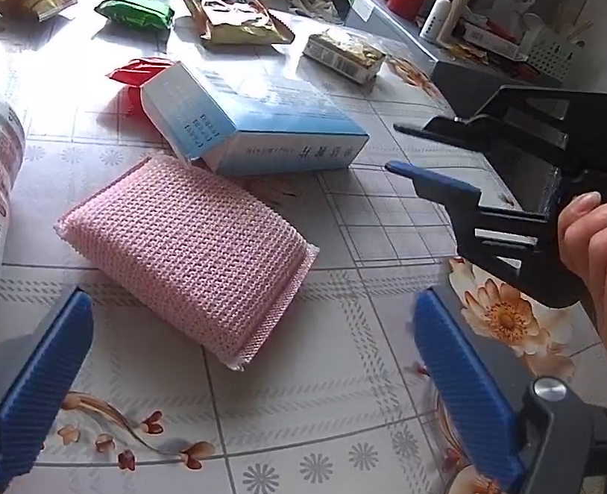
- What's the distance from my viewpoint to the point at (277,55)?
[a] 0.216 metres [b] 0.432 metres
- b
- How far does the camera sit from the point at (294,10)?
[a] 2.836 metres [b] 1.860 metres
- b
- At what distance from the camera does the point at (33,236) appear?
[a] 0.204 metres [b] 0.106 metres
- a
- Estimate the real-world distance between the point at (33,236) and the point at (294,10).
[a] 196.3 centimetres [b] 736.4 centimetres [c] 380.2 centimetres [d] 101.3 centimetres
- a
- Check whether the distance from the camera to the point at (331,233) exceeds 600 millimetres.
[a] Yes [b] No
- b
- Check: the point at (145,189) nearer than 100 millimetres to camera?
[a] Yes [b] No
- b
